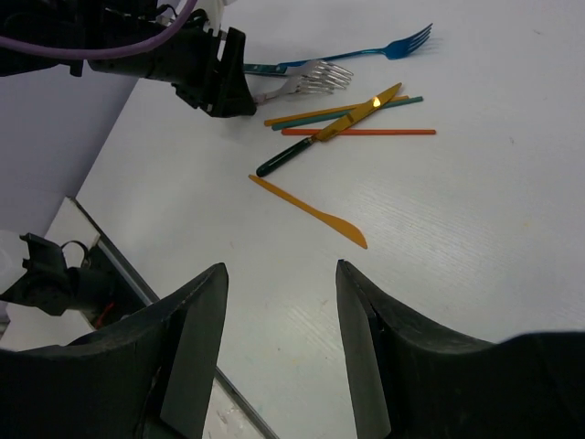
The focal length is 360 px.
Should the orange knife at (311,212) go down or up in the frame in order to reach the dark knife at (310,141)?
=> Up
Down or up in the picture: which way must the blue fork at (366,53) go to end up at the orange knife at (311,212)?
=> Down
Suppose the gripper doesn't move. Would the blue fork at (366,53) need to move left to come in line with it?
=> Yep
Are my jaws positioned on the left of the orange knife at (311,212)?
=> Yep
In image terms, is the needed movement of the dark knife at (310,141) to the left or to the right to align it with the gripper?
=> Left
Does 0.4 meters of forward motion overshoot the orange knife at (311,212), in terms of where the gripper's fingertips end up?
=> Yep
